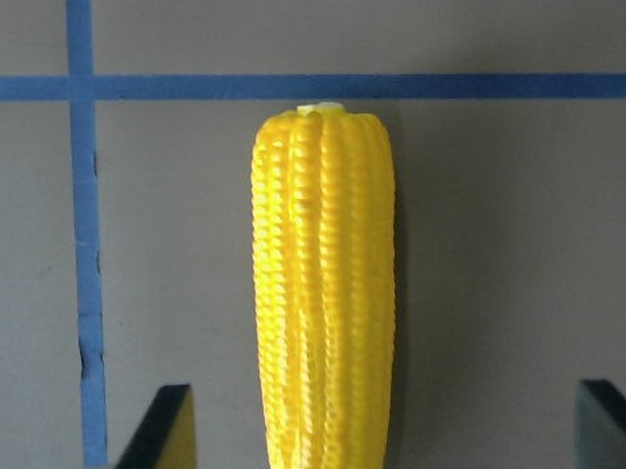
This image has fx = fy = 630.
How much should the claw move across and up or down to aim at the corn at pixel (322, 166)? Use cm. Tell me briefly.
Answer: Jog 2 centimeters to the left and 5 centimeters up.
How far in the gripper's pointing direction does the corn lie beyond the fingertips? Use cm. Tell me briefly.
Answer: 5 centimeters ahead.
